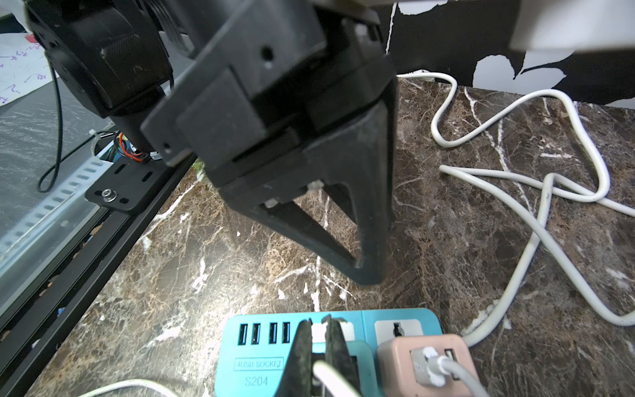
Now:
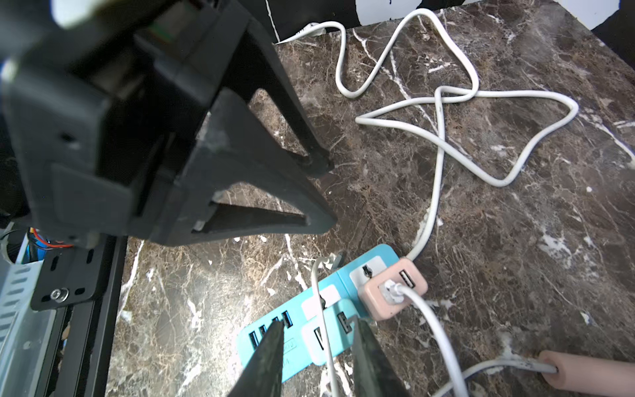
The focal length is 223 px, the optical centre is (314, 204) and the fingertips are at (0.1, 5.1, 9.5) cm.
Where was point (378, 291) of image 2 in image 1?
[408, 357]
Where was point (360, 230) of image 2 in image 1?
[403, 282]
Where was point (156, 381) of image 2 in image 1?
[136, 319]
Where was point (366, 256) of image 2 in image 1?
[402, 313]
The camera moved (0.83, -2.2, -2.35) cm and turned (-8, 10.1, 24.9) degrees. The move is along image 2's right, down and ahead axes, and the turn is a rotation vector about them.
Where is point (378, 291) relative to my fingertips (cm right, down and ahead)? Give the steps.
Same point in image 1: (408, 357)
Lens distortion: small, but non-square pixels can throw off triangulation
Depth by eye ~ 15.2 cm
Right of the camera ~ 4.4 cm
Down from the camera ~ 5.6 cm
From the fingertips = (right, down, depth) - fingertips = (4.4, 5.6, 15.2) - (0.1, 5.1, 9.5) = (4.3, 0.5, 5.7) cm
Between the fingers? no
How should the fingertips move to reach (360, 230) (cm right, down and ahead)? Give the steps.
Same point in image 1: (403, 282)
Lens distortion: small, but non-square pixels can throw off triangulation
Depth by eye ~ 24.9 cm
Right of the camera = (x - centre x) * depth / focal length = (360 - 314) * 24.9 / 223 = 5.1 cm
Down from the camera = (y - centre y) * depth / focal length = (230 - 204) * 24.9 / 223 = 2.9 cm
From the fingertips = (right, down, depth) - fingertips = (5.1, 2.9, 24.9) - (0.1, 5.1, 9.5) = (5.0, -2.2, 15.4) cm
Between the fingers? no
